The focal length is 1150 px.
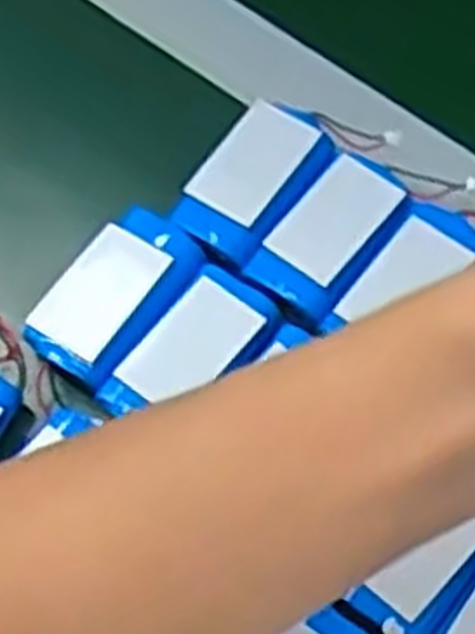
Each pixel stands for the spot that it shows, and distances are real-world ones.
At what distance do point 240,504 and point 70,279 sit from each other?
0.183 meters

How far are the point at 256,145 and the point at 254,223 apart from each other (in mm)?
33

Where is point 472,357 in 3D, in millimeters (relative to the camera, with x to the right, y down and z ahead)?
(49, 8, 241)

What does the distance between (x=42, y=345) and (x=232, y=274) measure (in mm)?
74

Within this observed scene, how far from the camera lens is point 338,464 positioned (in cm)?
26.1

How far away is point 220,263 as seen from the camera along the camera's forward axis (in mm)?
441

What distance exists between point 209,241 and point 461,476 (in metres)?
0.205

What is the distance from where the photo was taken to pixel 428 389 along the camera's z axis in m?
0.247

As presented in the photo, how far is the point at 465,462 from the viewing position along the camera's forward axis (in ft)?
0.823

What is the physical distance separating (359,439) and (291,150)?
0.702 feet

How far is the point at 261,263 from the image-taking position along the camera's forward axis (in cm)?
43.9

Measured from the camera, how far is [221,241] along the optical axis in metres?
0.439

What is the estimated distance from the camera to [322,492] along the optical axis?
265mm

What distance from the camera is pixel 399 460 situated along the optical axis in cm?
25.4

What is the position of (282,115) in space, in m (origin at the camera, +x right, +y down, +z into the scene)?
(0.018, -0.077, 0.456)

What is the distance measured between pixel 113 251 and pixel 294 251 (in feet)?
0.221

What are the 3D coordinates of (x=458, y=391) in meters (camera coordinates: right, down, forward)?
(0.047, 0.016, 0.244)

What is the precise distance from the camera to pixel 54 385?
0.431 meters
